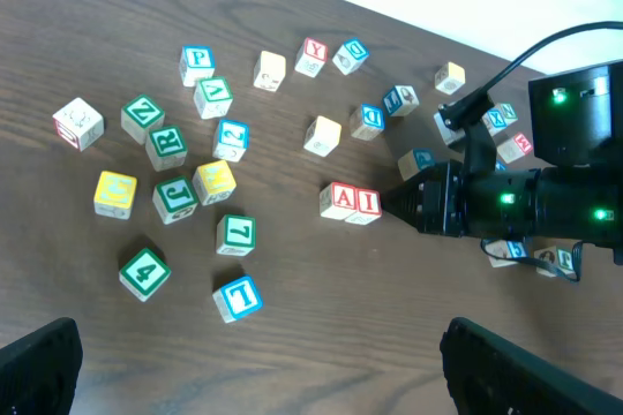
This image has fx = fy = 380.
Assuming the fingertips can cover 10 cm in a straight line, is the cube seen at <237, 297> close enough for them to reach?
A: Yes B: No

B: No

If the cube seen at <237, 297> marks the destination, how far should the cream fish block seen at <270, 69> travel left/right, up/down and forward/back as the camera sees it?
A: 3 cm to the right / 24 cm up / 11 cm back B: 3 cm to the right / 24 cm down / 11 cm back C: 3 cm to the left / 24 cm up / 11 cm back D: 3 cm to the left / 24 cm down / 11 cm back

D: 3 cm to the left / 24 cm down / 11 cm back

